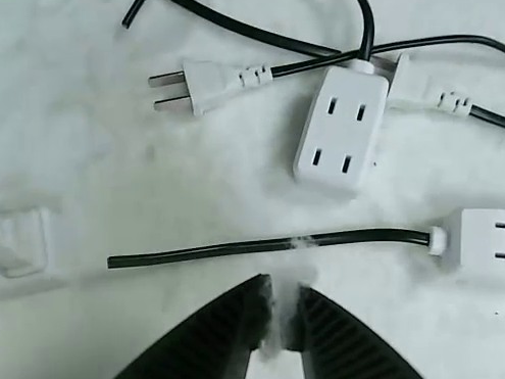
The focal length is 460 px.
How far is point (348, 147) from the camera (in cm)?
18.0
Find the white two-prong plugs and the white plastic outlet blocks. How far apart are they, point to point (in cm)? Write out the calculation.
White two-prong plugs: at (207, 86), depth ≈ 20.0 cm
White plastic outlet blocks: at (340, 128), depth ≈ 18.2 cm
Gap across the image ≈ 6.0 cm
Depth gap = 20.0 - 18.2 = 1.8 cm
Distance = √(gap across the image² + depth gap²) = √(6.0² + 1.8²) = 6.3 cm
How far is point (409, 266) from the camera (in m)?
0.194
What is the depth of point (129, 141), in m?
0.201
